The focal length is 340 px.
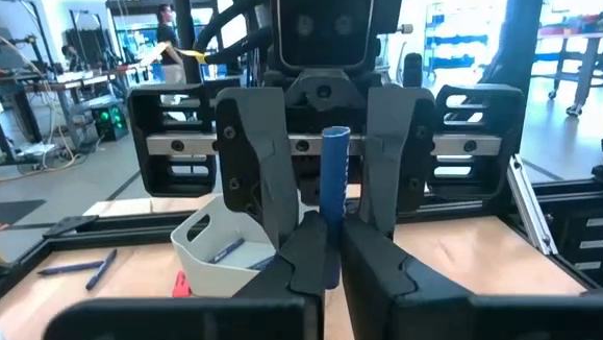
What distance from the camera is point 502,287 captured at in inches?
15.57

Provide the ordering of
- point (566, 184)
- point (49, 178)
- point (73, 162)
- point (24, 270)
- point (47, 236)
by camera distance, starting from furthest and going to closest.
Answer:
1. point (73, 162)
2. point (49, 178)
3. point (566, 184)
4. point (47, 236)
5. point (24, 270)

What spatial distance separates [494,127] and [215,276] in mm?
326

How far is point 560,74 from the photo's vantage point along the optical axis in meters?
4.446

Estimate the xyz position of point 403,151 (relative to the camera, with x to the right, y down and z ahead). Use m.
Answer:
(0.046, -0.008, 0.152)

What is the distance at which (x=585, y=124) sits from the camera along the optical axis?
3.678m

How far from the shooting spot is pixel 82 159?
3867 mm

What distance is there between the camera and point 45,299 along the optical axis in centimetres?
42.1

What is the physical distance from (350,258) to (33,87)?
15.141ft

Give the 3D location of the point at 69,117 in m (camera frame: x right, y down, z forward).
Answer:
(-2.622, -0.594, 3.774)

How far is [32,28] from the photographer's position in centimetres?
387.7

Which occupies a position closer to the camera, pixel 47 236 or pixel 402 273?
pixel 402 273

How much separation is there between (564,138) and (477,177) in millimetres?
4042

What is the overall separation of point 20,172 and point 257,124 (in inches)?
177.30

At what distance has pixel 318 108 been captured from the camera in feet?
0.551

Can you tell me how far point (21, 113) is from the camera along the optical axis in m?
3.567

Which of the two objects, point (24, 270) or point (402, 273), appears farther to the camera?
point (24, 270)

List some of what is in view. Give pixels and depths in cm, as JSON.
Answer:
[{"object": "blue pen", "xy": [334, 178], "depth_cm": 9.2}]
